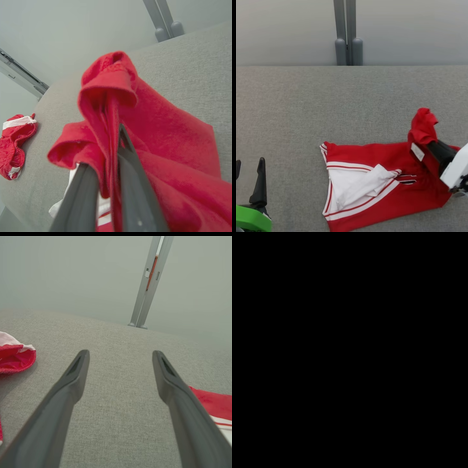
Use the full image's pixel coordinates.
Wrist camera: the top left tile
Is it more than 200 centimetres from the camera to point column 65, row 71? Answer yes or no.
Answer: no
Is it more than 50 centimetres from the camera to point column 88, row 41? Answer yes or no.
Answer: yes
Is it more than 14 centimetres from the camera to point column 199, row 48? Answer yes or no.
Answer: yes
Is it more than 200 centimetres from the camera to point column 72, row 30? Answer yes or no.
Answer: no
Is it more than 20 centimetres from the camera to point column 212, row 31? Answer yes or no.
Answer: yes
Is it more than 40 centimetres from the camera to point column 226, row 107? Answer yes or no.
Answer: no
